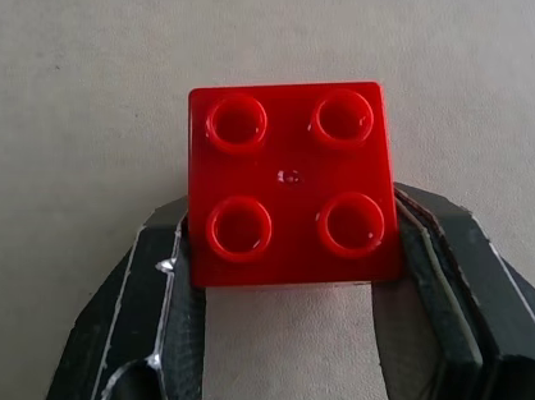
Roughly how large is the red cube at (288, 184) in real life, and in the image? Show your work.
True size ≈ 3.1 cm
Edge pixels: (188, 188), (391, 180)
Apparent size = √((391 - 188)² + (188 - 180)²) = 203 px
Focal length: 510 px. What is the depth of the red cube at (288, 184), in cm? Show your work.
Depth = focal length × true size / apparent size = 510 × 3.1 / 203 = 7.8 cm
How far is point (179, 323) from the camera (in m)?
0.068
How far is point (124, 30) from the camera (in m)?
0.131
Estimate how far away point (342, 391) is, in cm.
9.9
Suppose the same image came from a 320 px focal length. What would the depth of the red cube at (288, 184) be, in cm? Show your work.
Depth = focal length × true size / apparent size = 320 × 3.1 / 203 = 4.9 cm
